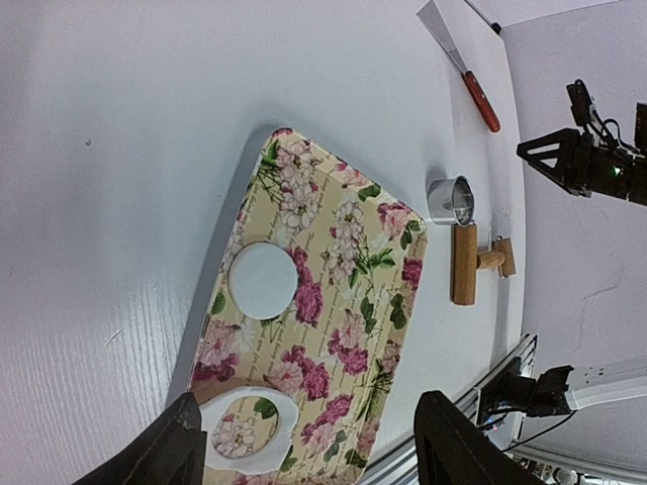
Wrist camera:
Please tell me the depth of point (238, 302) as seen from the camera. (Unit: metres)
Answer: Roughly 0.230 m from the viewpoint.
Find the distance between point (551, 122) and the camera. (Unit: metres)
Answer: 0.611 m, roughly.
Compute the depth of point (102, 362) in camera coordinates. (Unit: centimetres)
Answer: About 17.4 cm.
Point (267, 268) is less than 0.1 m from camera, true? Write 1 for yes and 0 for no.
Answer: 0
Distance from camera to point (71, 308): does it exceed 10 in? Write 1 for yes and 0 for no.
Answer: 0
